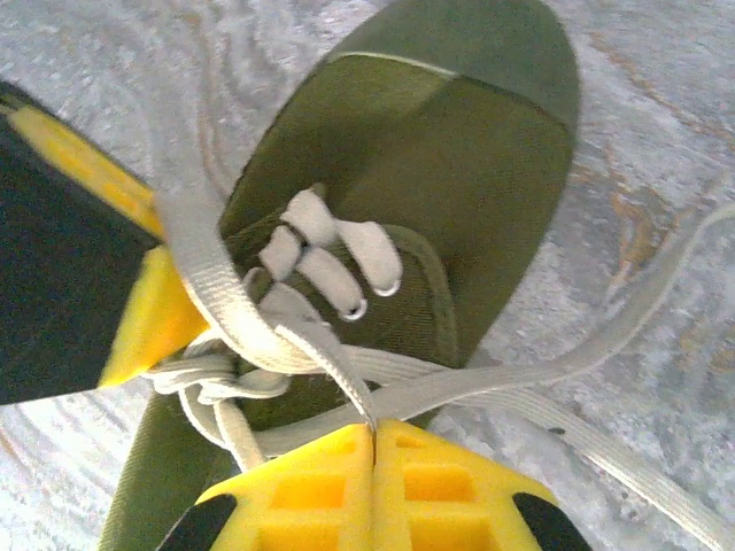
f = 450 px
How far into the scene is the marbled table seen at (655, 138), counting from the camera? No need to be exact.
Answer: 17 cm
Quick one: pixel (618, 414) or pixel (92, 243), which is farther out from the camera?
Answer: pixel (618, 414)
If you stretched a string from pixel (92, 243) straight to the marbled table seen at (655, 138), how long would it be? No need to be exact.
Answer: 19 cm
Assess if pixel (326, 512) is at a larger distance from the camera than pixel (401, 327).
Answer: no
what is distance of pixel (573, 222) to the camera
No need to be exact.
Answer: 17 cm
